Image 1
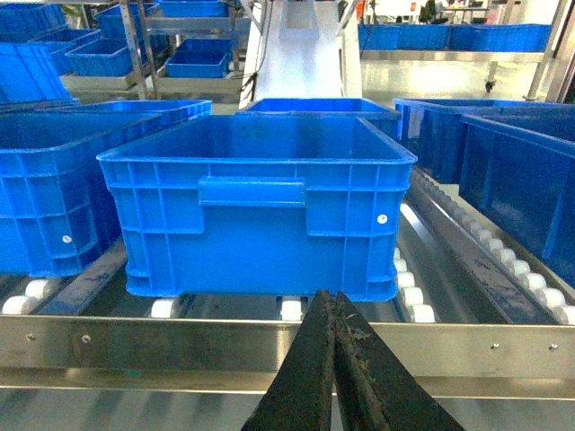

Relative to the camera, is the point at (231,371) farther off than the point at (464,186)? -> no
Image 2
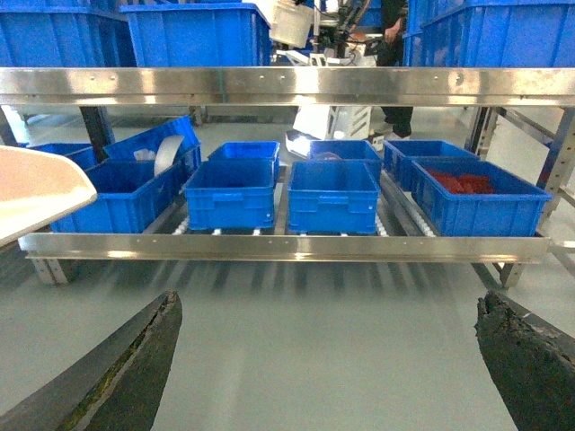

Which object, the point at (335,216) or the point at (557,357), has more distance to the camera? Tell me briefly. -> The farther one is the point at (335,216).
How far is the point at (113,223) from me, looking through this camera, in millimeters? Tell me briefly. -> It's roughly 1283 millimetres from the lens.
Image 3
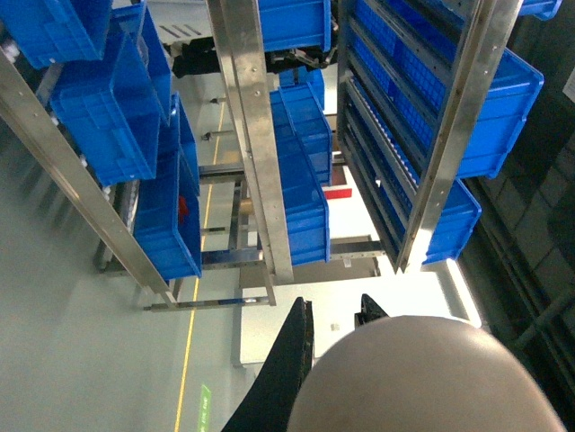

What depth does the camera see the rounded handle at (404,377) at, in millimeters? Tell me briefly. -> That's 64 millimetres.
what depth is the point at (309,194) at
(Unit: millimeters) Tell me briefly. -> I'd estimate 1406 millimetres.
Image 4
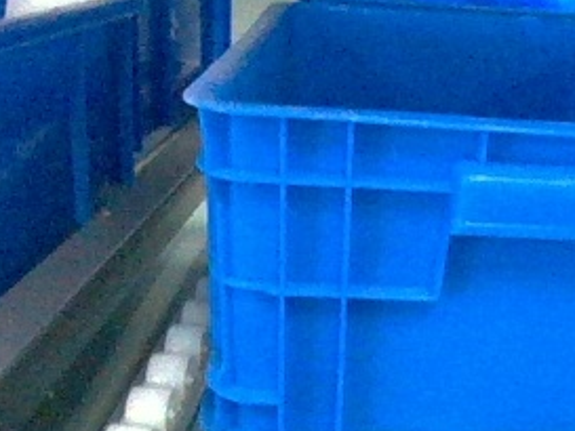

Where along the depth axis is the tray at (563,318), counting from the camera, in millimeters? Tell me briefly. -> Maybe 360 millimetres.
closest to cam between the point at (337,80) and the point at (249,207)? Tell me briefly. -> Going with the point at (249,207).
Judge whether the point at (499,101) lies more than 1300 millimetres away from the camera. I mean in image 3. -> no
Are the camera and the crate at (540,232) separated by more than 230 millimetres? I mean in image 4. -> yes
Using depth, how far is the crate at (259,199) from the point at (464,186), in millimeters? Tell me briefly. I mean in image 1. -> Close to 571 millimetres.
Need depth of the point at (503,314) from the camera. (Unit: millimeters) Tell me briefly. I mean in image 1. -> 383 millimetres or so.
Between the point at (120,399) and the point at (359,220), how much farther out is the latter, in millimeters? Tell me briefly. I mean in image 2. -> The point at (359,220) is 1195 millimetres farther back.
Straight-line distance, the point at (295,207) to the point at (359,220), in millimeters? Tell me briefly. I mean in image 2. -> My estimate is 232 millimetres.
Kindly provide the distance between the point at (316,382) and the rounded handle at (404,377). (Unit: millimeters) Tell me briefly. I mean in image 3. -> Best guess: 17 millimetres.
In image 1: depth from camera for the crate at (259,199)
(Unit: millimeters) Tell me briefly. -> The camera is 345 millimetres from the crate at (259,199).
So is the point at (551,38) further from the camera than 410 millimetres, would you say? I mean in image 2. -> yes
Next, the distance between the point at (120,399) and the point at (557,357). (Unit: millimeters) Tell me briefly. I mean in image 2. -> The distance is about 89 millimetres.
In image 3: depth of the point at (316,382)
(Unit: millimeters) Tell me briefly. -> The depth is 69 millimetres.
